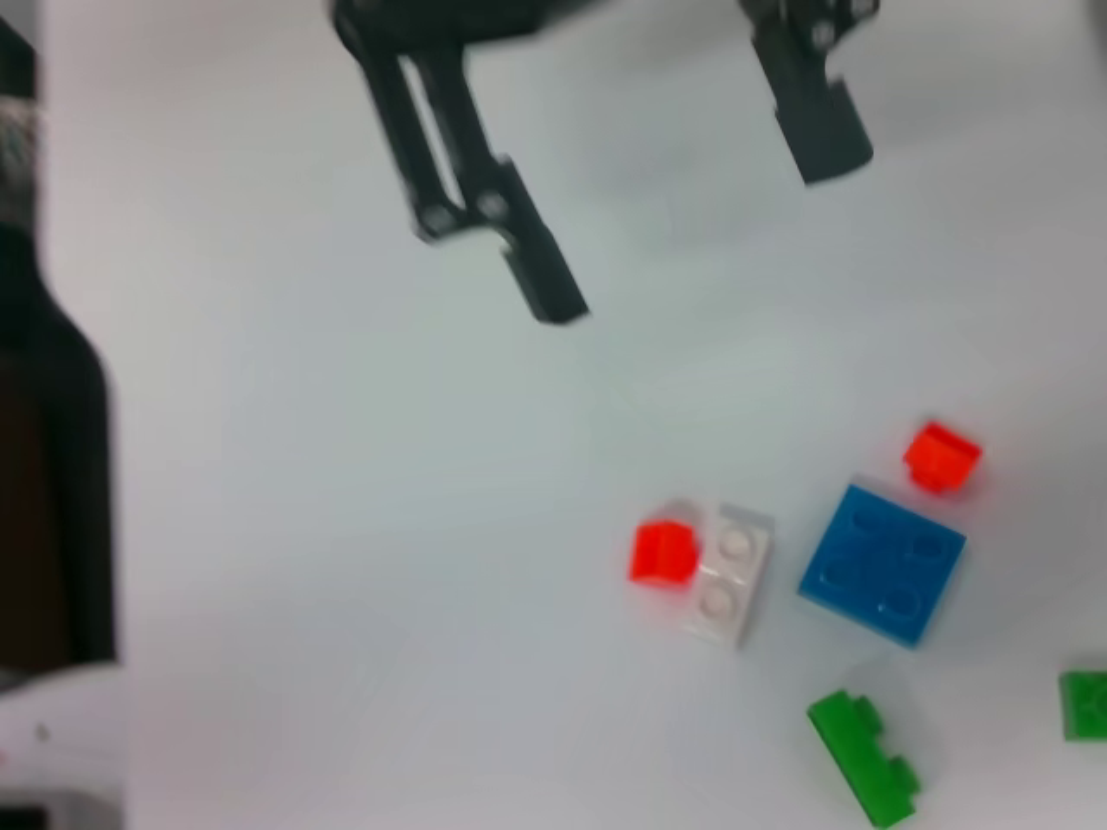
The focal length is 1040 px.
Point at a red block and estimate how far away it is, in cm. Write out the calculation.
Location: (661, 554)
Edge pixels: (665, 519), (665, 587)
Size in the image = 587 − 519 = 68 px
Actual size ≈ 1.8 cm
Distance from the camera = focal length × actual size / size in the image = 1040 × 1.8 / 68 = 27.5 cm
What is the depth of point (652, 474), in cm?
29.7
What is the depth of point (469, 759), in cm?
27.9
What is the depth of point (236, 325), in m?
0.342
